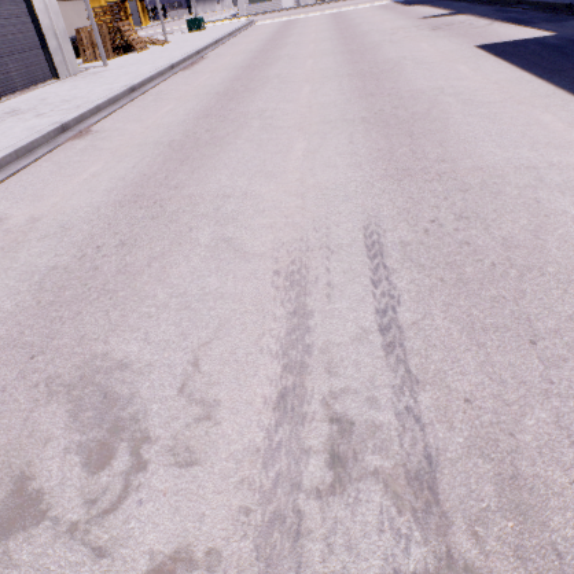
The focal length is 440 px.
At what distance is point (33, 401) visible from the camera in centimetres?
301

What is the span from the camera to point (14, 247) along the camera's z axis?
5.34 metres

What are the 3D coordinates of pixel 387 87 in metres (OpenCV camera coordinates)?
(2.26, -4.55, 10.55)

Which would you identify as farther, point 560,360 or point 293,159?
point 293,159

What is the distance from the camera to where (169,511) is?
7.31 feet

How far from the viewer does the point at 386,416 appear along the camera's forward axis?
2639 millimetres

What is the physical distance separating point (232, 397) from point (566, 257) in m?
3.03

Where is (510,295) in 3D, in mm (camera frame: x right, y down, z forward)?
(1697, 81, 3516)

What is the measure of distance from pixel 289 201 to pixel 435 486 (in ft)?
13.1

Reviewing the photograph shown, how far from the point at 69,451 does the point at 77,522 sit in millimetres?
523

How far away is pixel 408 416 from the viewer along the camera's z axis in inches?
103

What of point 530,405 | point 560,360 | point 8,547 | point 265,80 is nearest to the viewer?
point 8,547

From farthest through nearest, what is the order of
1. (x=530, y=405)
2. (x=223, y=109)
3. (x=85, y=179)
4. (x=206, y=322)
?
1. (x=223, y=109)
2. (x=85, y=179)
3. (x=206, y=322)
4. (x=530, y=405)

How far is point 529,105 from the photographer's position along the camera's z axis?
25.8 ft

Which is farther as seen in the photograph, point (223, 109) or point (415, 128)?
point (223, 109)

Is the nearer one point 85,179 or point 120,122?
point 85,179

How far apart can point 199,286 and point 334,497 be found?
2415 millimetres

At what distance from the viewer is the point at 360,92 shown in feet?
34.2

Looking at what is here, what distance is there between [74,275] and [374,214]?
10.9 feet

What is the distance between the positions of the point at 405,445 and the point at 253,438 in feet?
2.86

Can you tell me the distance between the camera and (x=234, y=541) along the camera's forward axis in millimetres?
2075

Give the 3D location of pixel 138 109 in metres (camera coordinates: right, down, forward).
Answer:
(-4.28, -5.02, 12.49)

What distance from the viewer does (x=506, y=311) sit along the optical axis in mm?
3367
